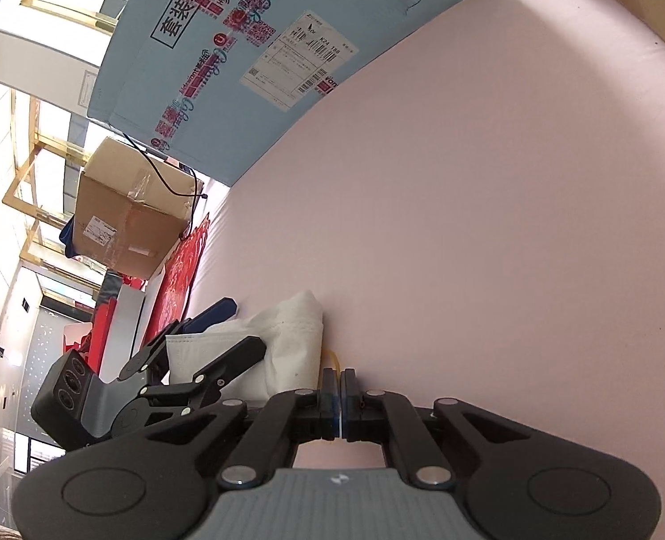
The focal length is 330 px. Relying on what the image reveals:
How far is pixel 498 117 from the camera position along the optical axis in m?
0.162

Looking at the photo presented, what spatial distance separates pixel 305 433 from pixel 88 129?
3599mm

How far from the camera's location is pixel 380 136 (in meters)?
0.245

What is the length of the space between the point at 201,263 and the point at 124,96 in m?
0.288

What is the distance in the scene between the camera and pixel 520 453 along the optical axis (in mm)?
56

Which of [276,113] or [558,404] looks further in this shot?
[276,113]

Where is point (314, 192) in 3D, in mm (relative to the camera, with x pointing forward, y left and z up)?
(288, 16, 68)

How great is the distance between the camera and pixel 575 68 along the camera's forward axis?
12.7cm

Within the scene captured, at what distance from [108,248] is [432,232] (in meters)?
0.930

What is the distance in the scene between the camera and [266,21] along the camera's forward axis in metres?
0.286

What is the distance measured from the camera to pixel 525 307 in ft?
0.383

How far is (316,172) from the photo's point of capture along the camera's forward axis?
0.302 meters

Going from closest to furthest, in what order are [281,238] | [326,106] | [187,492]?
1. [187,492]
2. [281,238]
3. [326,106]

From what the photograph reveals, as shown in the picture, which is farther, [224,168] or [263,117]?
[224,168]

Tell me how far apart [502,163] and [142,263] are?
0.958 metres

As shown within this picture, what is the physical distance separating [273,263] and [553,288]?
0.232 meters

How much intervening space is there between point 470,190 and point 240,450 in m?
0.157

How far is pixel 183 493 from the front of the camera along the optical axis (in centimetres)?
4.6

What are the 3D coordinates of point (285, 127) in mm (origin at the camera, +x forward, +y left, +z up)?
(421, 64, 195)

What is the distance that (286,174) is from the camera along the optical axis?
356 millimetres

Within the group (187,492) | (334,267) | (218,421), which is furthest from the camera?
(334,267)

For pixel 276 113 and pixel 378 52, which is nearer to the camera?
pixel 378 52

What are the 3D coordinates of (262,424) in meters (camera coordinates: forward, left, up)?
(0.077, 0.018, -0.039)
